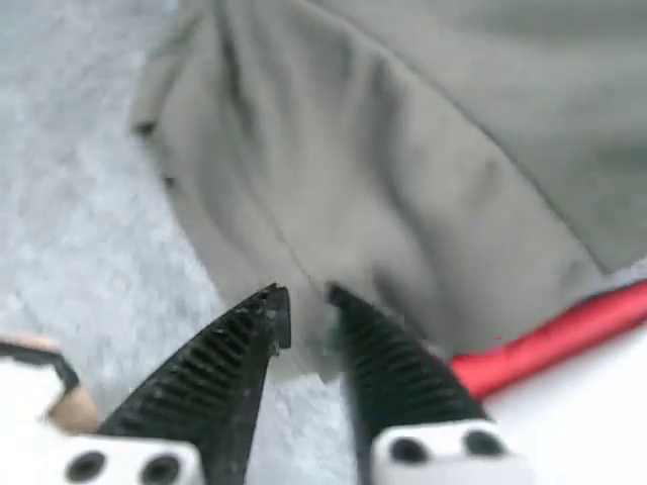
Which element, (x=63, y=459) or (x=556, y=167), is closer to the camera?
(x=63, y=459)

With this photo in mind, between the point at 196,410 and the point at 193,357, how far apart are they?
1.6 cm

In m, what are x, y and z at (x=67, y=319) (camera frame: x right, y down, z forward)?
(-0.091, 0.030, 0.168)

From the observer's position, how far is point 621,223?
0.460ft

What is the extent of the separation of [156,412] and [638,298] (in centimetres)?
14.9

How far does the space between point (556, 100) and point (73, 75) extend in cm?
13.7

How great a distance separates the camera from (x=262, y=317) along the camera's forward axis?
11.8 centimetres

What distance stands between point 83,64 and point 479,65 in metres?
0.111

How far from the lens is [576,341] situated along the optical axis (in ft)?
0.510

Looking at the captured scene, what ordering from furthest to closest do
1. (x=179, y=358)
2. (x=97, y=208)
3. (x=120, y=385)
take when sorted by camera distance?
(x=120, y=385), (x=97, y=208), (x=179, y=358)

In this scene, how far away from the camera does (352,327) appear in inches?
4.54

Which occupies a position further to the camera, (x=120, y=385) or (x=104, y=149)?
(x=120, y=385)

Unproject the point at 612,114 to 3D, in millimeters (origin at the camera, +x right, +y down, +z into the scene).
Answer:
(85, -36, 133)

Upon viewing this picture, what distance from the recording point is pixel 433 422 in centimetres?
8.4

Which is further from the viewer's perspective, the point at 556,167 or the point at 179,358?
the point at 556,167

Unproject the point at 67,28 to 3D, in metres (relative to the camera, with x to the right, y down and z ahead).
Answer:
(-0.068, -0.056, 0.124)

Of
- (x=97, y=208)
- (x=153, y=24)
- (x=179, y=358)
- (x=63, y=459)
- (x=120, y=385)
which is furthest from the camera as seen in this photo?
(x=120, y=385)

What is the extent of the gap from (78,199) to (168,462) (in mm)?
101

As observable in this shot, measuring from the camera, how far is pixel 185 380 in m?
0.095

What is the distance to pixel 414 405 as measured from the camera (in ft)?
0.292

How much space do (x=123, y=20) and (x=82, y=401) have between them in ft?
0.475

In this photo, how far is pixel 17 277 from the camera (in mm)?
160

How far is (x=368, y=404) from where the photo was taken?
0.091m
